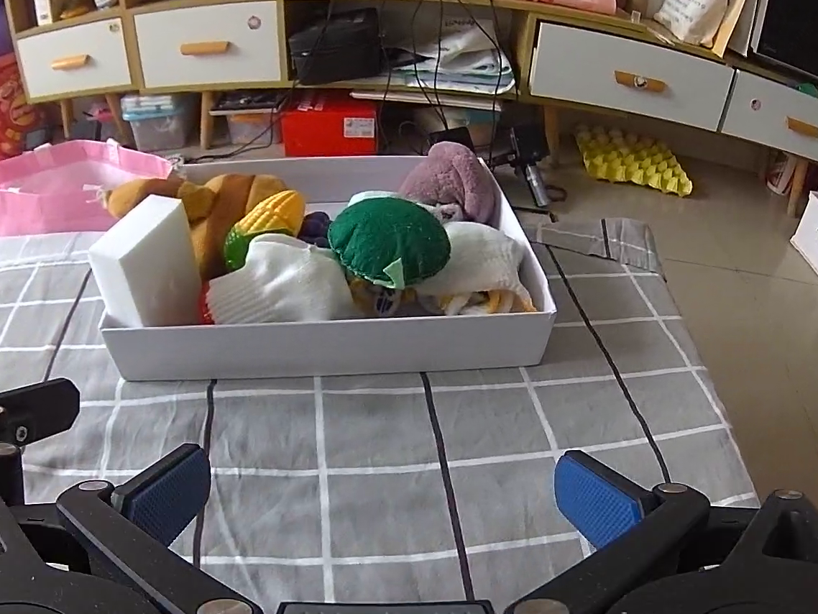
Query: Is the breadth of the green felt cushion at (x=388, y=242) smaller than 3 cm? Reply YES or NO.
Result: NO
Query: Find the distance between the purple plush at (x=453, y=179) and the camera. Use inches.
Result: approximately 16.1 in
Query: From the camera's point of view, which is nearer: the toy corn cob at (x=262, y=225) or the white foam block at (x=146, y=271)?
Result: the white foam block
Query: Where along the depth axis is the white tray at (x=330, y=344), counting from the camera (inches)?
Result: approximately 12.0 in
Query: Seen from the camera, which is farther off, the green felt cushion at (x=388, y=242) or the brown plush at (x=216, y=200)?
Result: the brown plush
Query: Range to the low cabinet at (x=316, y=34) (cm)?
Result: approximately 103.4 cm
